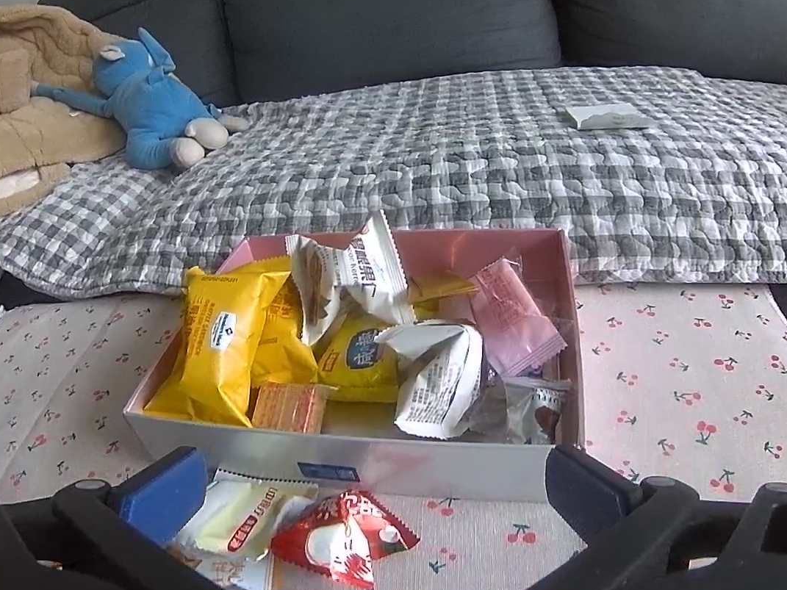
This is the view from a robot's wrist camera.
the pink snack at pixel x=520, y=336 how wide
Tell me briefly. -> 3.4 centimeters wide.
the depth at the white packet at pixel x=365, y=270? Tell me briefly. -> 32.6 centimeters or so.
